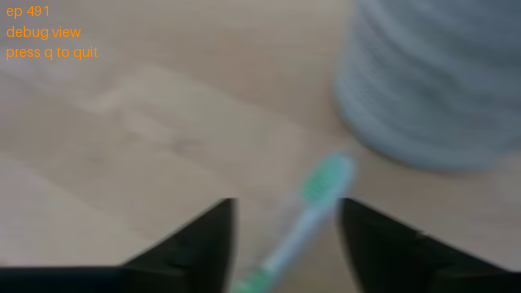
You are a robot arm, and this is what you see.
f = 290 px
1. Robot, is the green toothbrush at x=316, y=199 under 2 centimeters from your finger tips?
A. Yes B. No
B. No
